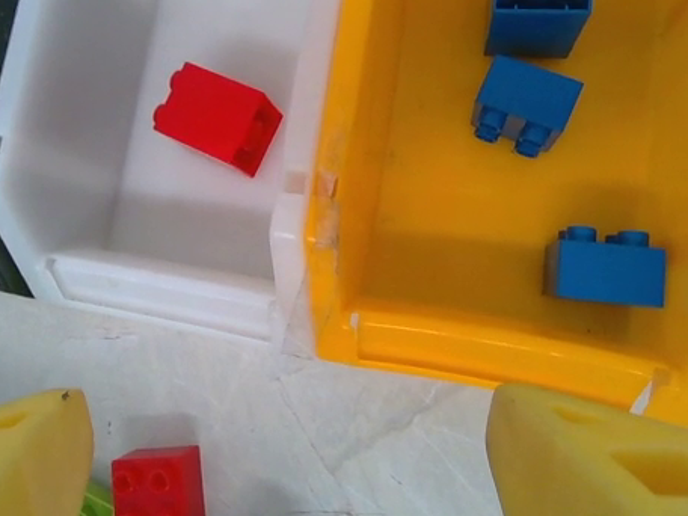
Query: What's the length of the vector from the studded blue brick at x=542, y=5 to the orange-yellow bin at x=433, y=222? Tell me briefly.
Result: ~8.9 centimeters
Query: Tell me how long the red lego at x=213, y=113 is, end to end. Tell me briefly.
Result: around 4.6 centimeters
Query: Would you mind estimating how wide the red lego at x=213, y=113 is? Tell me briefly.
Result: It measures about 3.1 centimeters.
